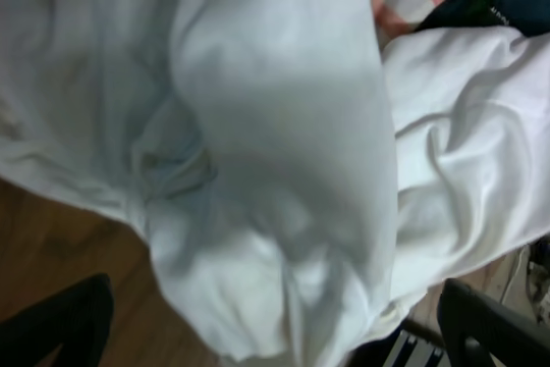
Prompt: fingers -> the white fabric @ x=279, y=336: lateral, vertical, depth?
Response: 0.2 cm to the right, then 5.5 cm down, then 3.6 cm forward

